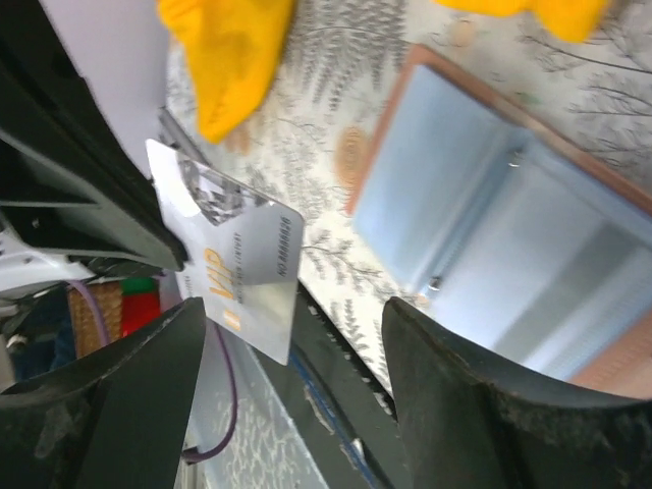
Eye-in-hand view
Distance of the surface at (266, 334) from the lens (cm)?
about 15.7 cm
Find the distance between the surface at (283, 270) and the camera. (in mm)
about 129 mm
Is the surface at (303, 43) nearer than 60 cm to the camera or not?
yep
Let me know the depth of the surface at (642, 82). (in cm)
about 14.5 cm
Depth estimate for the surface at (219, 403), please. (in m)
about 0.567 m
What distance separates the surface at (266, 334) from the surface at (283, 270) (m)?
about 0.039 m
